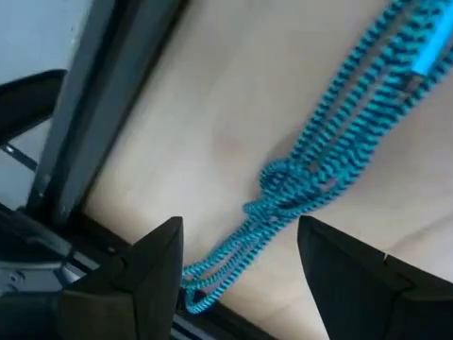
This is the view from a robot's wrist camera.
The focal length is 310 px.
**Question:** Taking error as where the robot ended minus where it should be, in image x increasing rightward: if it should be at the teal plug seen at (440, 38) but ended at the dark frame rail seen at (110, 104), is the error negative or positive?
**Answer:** Negative

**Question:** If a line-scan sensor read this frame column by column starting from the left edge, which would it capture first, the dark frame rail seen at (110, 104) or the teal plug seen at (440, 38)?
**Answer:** The dark frame rail

